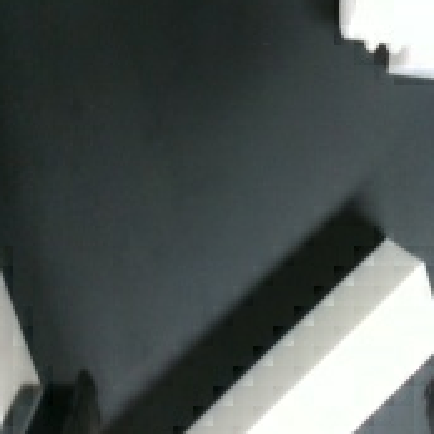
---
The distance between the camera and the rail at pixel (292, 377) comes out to 15.2 centimetres.
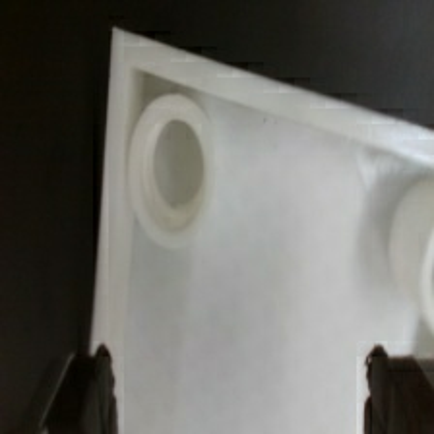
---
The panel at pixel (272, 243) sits 14.7 centimetres from the camera.
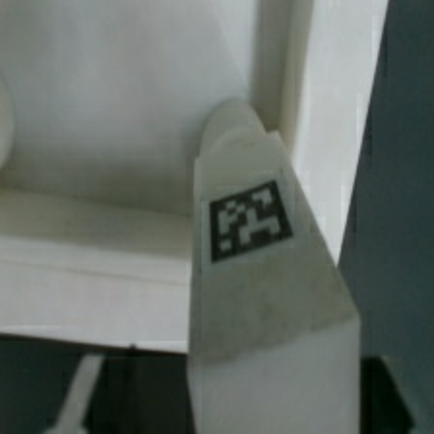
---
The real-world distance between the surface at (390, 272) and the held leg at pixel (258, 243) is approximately 12.8 centimetres.
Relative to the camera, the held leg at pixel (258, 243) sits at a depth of 7.7 centimetres.
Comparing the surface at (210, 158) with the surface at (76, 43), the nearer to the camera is the surface at (210, 158).
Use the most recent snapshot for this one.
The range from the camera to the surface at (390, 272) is 17.2 centimetres.
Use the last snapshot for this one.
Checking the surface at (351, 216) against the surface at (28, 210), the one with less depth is the surface at (28, 210).
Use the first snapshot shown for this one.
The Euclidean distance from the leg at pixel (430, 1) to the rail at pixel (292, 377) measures 9.4 centimetres.
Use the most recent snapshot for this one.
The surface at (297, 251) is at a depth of 7.2 centimetres.
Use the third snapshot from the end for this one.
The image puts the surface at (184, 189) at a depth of 16.9 centimetres.
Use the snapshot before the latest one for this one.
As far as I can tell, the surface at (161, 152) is 14.4 centimetres from the camera.
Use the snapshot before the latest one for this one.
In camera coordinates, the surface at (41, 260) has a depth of 15.1 centimetres.
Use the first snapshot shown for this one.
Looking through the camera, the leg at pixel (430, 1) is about 14.2 centimetres away.
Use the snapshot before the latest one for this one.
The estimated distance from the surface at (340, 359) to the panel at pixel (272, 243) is 4.8 centimetres.
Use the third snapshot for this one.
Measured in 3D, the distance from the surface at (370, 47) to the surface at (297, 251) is 6.8 centimetres.
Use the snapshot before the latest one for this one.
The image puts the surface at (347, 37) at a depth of 13.7 centimetres.
